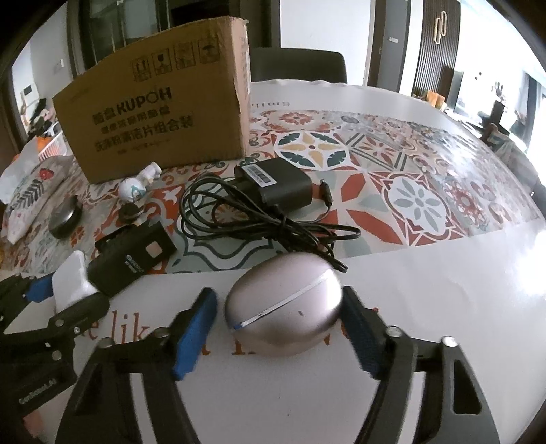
From where this photo was taken, how far away is pixel (125, 262)? Use centimeters.
11.3 centimetres

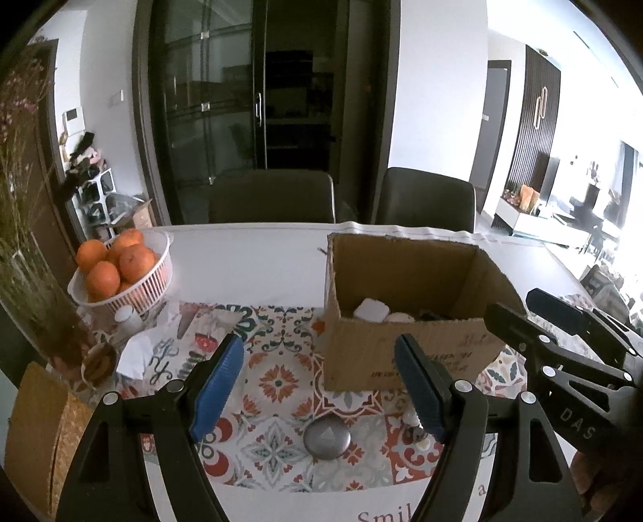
From where this photo was taken, how far away is pixel (170, 154)? Use centimeters.
130.2 centimetres

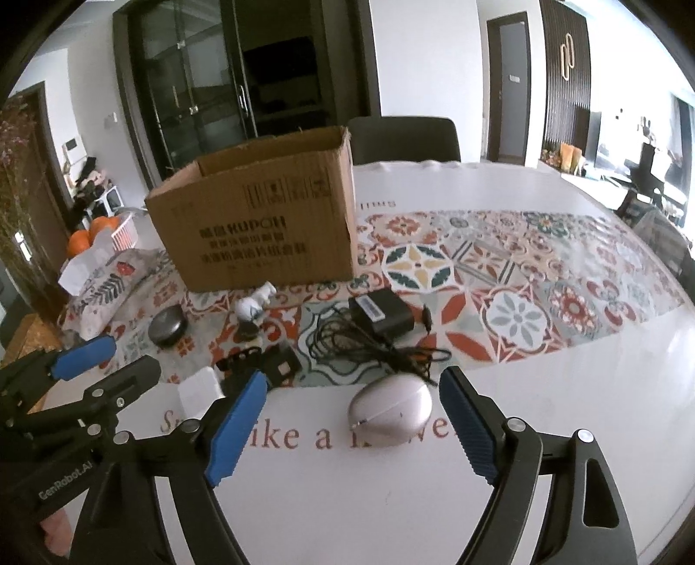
From where this photo was taken, how far away is pixel (293, 482)? Use centimeters.
16.1 centimetres

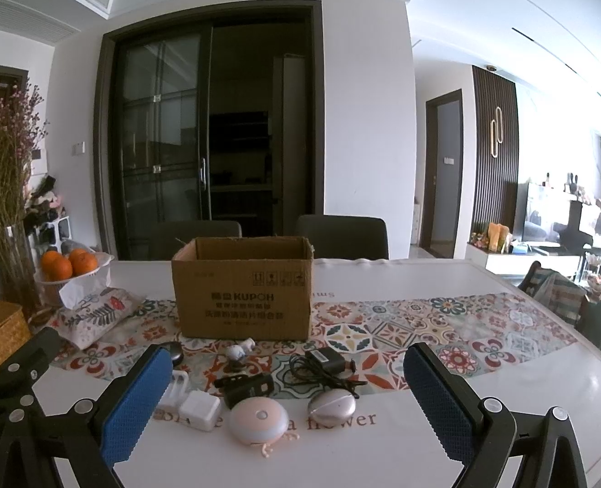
From where this photo was taken, how far away is pixel (326, 192)? Use centimeters.
167.8 centimetres

